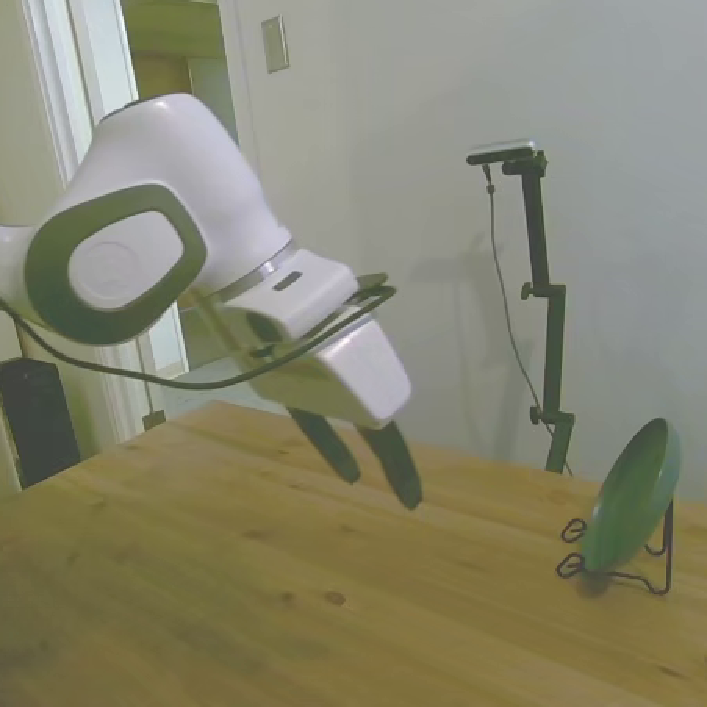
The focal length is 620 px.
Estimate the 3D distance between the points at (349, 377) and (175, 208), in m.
0.152
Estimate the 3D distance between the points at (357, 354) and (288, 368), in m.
0.085
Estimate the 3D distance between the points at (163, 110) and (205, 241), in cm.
8.9
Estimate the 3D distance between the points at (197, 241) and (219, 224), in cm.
2.7
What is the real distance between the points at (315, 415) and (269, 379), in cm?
5.7
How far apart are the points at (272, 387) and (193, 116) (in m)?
0.226
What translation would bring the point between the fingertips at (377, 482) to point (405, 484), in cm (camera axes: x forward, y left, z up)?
-4.8, -1.6, 1.0
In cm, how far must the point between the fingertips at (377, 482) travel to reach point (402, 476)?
5.6
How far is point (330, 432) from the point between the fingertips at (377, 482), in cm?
6.0
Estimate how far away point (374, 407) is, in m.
0.402
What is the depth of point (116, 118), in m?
0.395
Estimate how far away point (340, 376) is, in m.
0.396
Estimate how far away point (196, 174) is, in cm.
40.2
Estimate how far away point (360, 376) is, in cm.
39.8
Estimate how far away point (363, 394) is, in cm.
39.9
